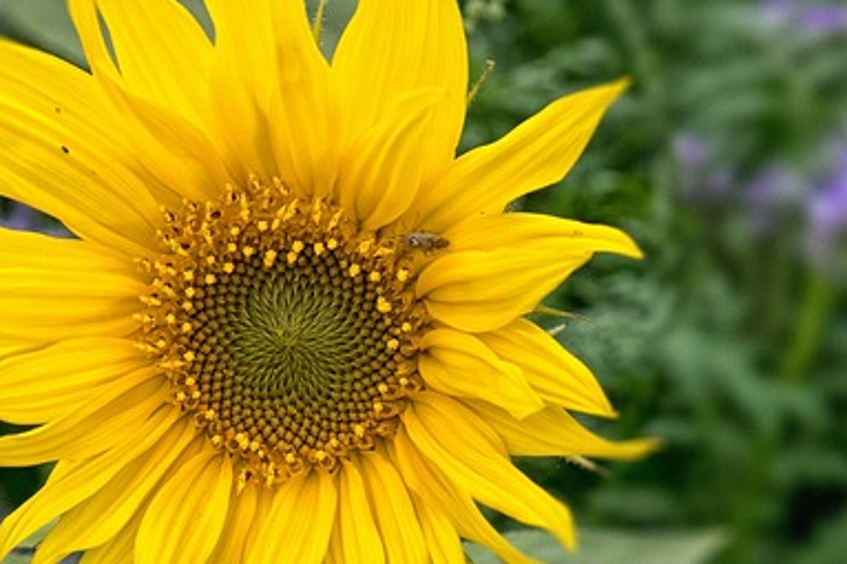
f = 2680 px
**What distance is there between the yellow petal seen at (237, 27) and the flower disc florets seen at (281, 328)?
A) 41 mm
B) 62 mm**
B

**Could you check if the flower disc florets is closer to the camera than 600 mm?
A) Yes
B) No**
A

**The spot at pixel (485, 377) from the spot at pixel (105, 385), distance?
A) 105 mm
B) 63 mm**
B

**Please report the distance between the lens and the yellow petal seen at (237, 27).
A) 232 mm
B) 412 mm**
B

**Estimate the distance that separates the spot at pixel (551, 262) and the spot at pixel (80, 136).
A) 210 mm
B) 127 mm
C) 47 mm
D) 77 mm**
D

**How far is the spot at pixel (551, 262) from where the picture was taken?
A) 409 mm
B) 632 mm**
A

